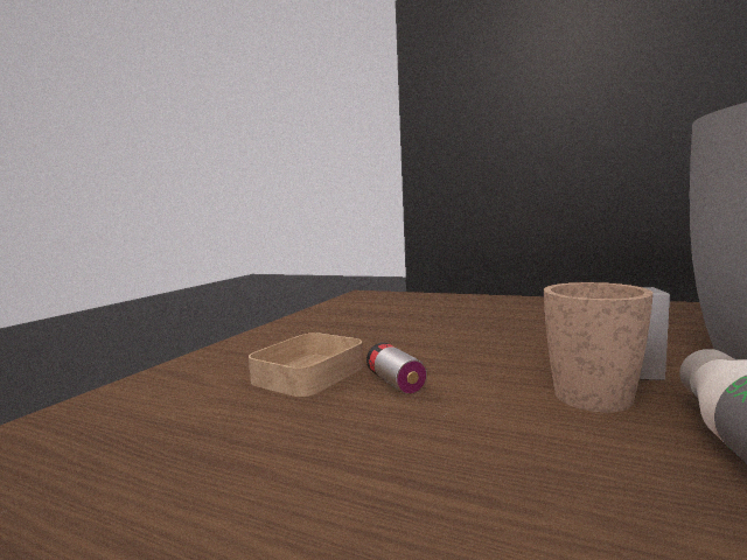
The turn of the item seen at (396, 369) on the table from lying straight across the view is 65°.
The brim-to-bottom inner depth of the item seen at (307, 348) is 2 cm.
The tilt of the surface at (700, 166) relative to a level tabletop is 89°.
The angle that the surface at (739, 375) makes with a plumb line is 56°.
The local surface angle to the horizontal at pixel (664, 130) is 90°.
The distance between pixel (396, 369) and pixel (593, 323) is 13 cm.
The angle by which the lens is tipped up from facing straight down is 81°.
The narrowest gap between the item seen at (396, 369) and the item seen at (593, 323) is 8 cm.
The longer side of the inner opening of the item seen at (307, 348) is 8 cm.
